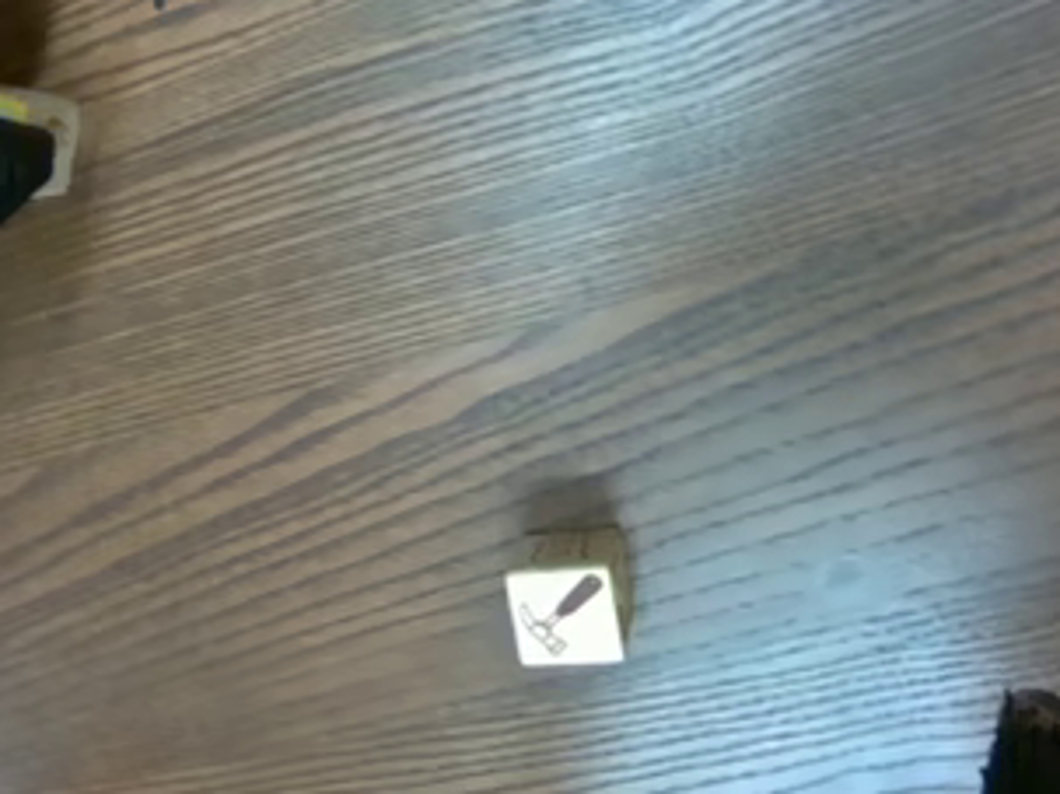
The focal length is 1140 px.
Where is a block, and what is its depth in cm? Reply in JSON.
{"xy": [568, 596], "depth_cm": 32.3}
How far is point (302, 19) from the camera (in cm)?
34.0
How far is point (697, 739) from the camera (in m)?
0.354
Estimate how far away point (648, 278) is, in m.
0.328
